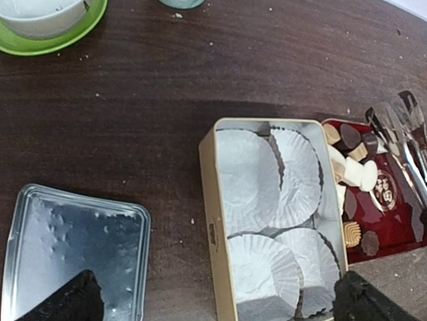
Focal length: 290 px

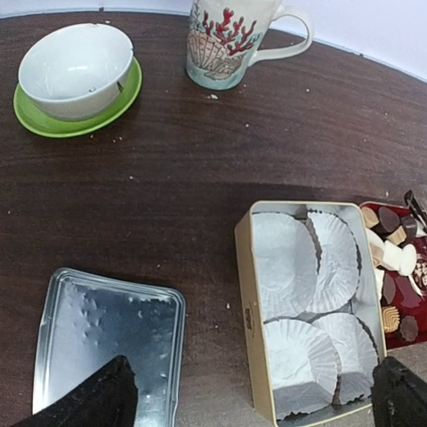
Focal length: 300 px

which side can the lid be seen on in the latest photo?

Left.

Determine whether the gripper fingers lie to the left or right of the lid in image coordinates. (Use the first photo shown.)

Right.

